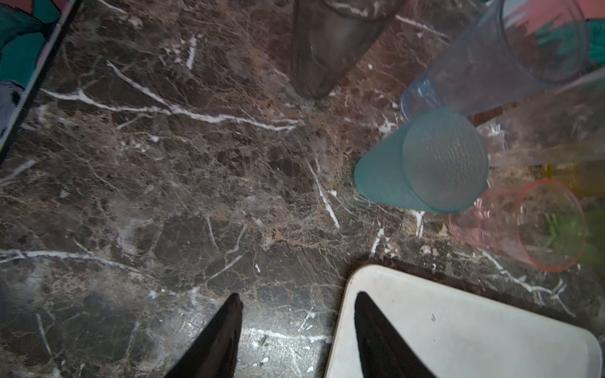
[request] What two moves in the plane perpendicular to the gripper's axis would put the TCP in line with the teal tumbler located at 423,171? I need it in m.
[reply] right by 0.102 metres; up by 0.021 metres
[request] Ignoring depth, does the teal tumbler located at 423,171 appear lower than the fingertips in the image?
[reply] no
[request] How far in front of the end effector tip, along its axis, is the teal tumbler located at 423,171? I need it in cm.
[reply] 9.0 centimetres
